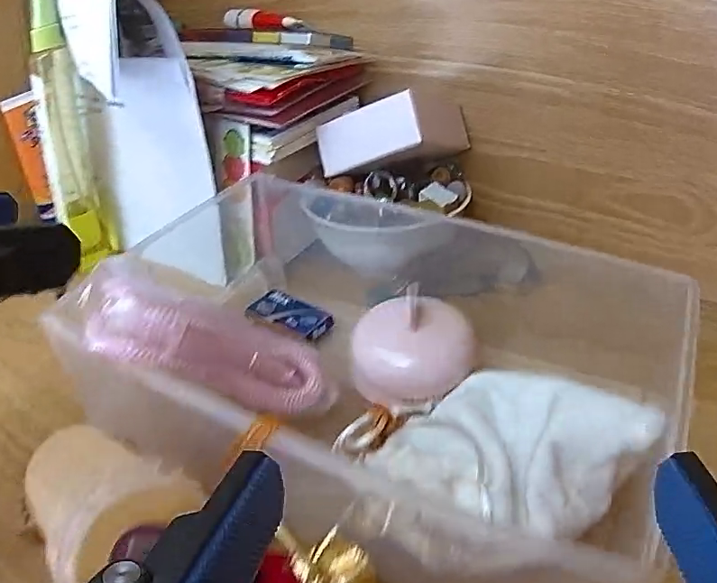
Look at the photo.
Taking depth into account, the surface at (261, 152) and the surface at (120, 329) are 17.7 cm apart.
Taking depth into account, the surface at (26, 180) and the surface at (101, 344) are 33.6 cm apart.
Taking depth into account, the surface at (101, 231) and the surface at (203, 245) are 15.8 cm apart.
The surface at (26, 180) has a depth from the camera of 43.1 cm.
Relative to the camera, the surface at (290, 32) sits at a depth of 34.7 cm.
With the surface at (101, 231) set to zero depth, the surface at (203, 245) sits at -10.2 cm.
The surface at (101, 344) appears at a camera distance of 19.2 cm.
